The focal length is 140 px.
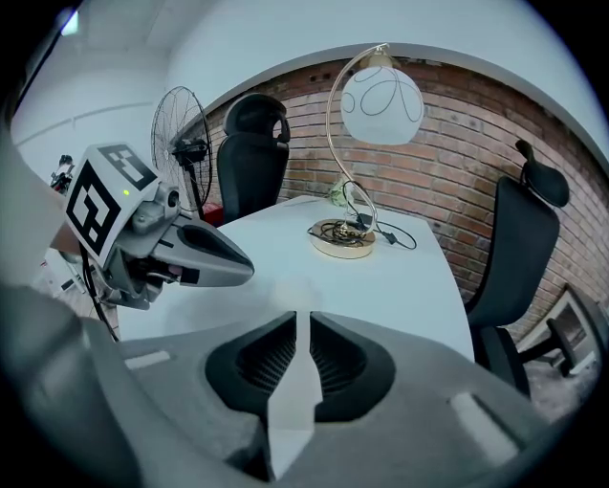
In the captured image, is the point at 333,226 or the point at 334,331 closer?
the point at 334,331

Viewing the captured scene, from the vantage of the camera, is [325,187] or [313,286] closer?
[313,286]

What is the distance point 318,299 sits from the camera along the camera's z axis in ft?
0.663

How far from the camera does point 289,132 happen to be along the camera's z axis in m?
0.474

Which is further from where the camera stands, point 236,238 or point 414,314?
point 236,238

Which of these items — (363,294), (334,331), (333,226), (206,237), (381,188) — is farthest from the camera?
(381,188)

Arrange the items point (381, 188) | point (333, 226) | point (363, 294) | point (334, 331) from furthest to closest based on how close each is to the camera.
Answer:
point (381, 188) > point (333, 226) > point (363, 294) > point (334, 331)

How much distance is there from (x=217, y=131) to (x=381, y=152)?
4.380 feet

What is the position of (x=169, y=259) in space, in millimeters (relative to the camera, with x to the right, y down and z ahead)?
(-108, 13, 91)

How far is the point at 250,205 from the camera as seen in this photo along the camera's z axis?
0.532 meters

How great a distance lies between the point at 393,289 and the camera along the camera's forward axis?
214 mm

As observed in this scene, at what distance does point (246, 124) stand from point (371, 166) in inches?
20.99

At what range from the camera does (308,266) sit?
264 millimetres

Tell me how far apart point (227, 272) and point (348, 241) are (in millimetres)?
228

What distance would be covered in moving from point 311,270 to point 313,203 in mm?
424

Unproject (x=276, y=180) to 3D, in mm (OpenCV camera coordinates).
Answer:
(-139, -319, 686)

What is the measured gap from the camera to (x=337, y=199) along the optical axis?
571mm

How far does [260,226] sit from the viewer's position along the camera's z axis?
1.353 feet

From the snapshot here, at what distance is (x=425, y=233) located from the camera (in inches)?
15.53

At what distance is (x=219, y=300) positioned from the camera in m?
0.190

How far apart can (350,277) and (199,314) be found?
0.796ft

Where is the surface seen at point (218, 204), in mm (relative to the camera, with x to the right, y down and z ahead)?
(-897, -413, 1356)

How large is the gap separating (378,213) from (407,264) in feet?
1.060
